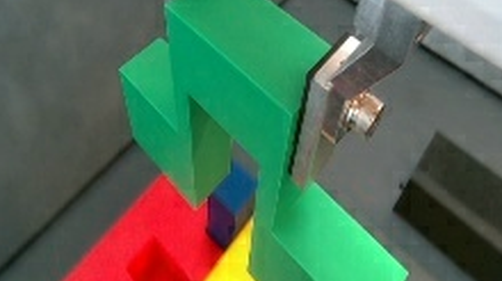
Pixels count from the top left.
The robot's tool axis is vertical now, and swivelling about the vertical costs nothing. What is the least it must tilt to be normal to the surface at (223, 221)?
88°

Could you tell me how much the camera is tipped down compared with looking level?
48°

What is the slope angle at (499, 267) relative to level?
89°

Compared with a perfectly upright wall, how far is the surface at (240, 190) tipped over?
87°

